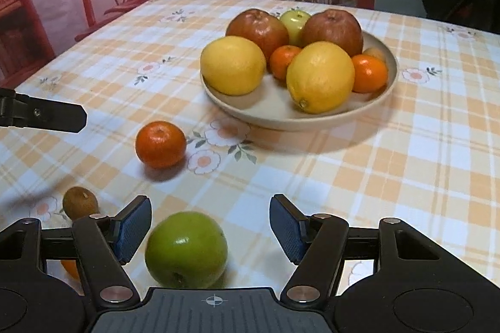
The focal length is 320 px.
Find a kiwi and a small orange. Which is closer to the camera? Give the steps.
Kiwi: at (79, 202), depth: about 21.4 cm
Small orange: at (160, 141), depth: about 23.9 cm
Depths: 21.4 < 23.9
Closer: kiwi
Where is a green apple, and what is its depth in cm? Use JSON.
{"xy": [186, 252], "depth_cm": 12.7}
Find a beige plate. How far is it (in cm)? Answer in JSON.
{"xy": [268, 106], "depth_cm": 28.6}
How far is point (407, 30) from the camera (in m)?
0.364
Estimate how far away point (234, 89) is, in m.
0.286
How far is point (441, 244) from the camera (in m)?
0.150
